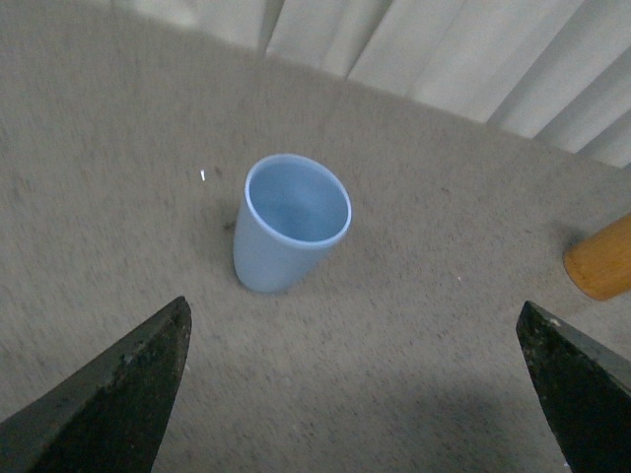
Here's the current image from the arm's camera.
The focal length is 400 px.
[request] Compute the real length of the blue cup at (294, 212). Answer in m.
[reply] 0.107 m
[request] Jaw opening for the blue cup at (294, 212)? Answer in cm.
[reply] 7.2 cm
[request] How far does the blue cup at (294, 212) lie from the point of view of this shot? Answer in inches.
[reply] 13.2 in
